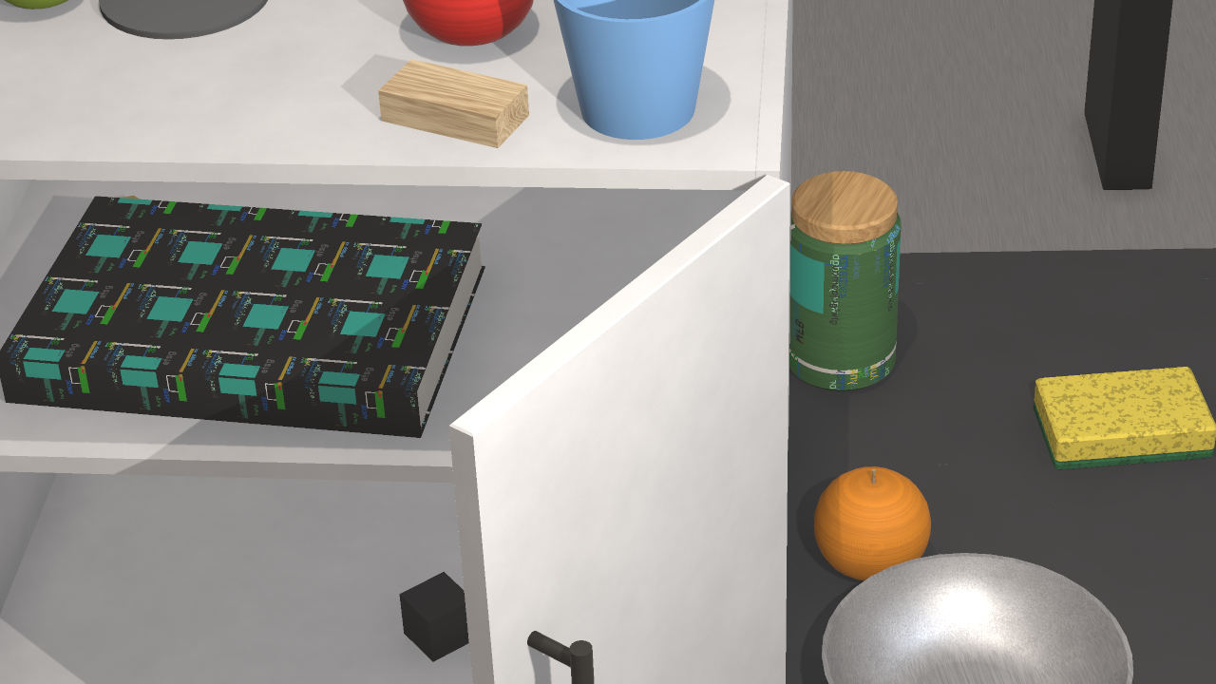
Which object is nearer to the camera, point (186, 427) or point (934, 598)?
point (186, 427)

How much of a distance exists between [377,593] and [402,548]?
4.4 cm

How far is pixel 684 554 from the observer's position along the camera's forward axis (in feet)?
4.25

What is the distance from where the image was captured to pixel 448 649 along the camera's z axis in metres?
1.55

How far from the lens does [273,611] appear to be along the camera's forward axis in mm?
1590

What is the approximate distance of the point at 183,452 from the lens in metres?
1.41

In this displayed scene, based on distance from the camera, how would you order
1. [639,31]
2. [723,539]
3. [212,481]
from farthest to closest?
[212,481] > [723,539] > [639,31]

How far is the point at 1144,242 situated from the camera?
3268 mm

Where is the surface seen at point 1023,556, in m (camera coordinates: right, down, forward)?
(0.269, 0.138, 1.624)

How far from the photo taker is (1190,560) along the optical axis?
1614 millimetres

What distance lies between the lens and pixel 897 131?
350.8 centimetres

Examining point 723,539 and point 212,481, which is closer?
point 723,539

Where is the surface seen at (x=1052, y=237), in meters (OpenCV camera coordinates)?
(0.580, -0.136, 3.285)

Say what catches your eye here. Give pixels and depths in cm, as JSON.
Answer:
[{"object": "book", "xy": [247, 316], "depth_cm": 145.4}]

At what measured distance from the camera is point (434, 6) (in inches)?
52.34

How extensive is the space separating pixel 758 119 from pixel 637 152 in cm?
6.9

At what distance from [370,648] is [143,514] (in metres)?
0.21

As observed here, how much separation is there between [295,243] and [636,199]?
0.739 ft
